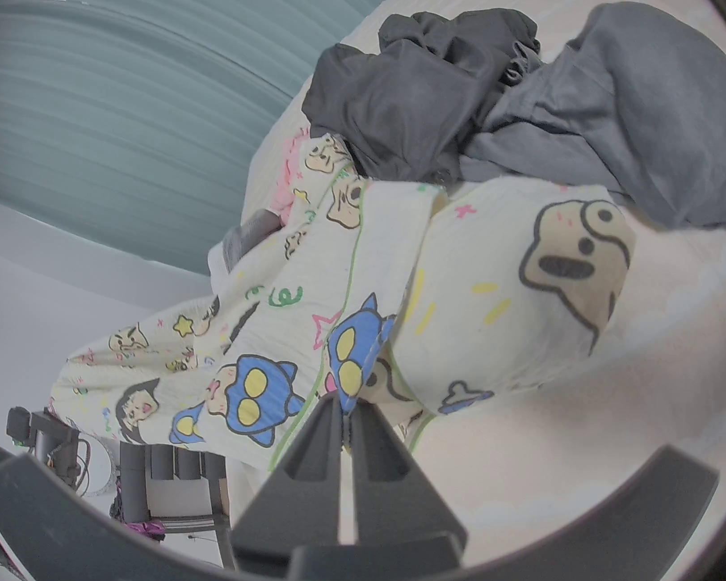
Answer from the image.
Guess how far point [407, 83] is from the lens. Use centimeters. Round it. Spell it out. Fourteen centimetres.
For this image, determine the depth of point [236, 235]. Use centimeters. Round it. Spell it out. Twenty-six centimetres.
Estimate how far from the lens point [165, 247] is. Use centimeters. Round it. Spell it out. One hundred forty-six centimetres.
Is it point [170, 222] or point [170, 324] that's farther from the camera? Point [170, 222].
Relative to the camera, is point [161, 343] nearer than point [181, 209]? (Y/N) Y.
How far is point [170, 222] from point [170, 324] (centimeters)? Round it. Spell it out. One hundred seventy-four centimetres.
